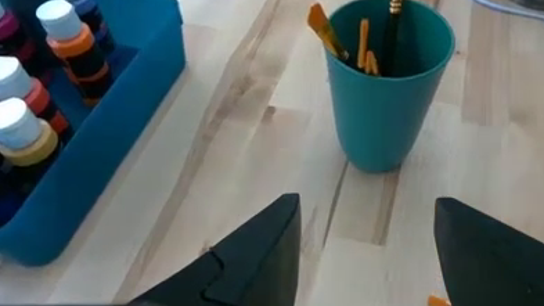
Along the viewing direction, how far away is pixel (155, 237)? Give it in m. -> 0.354 metres
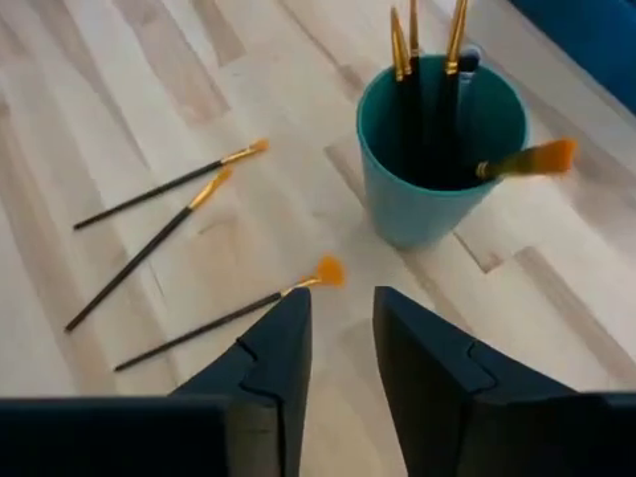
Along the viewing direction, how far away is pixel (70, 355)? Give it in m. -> 0.311 metres
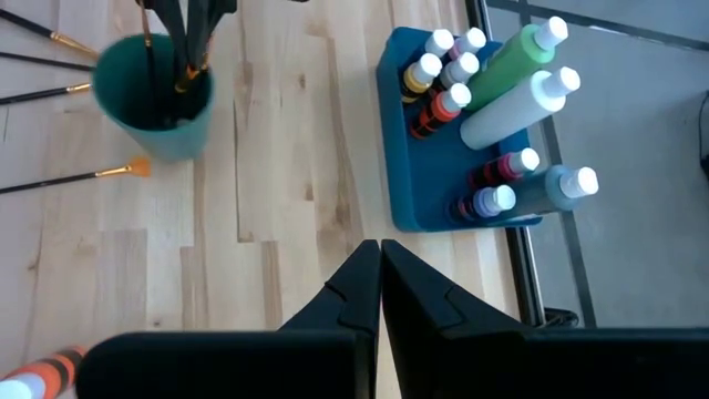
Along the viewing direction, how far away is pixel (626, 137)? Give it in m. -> 1.947 metres
